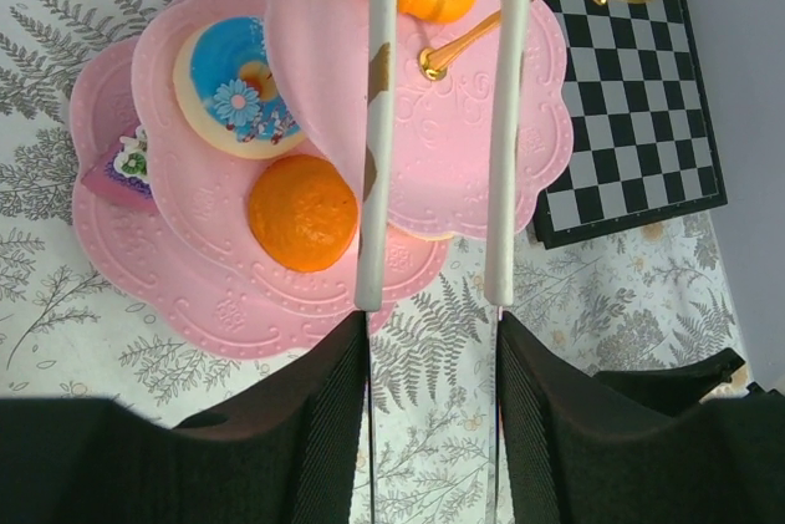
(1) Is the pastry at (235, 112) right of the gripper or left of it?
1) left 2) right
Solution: 1
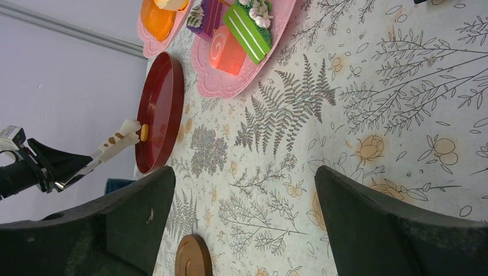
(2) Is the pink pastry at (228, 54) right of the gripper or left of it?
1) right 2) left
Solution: 2
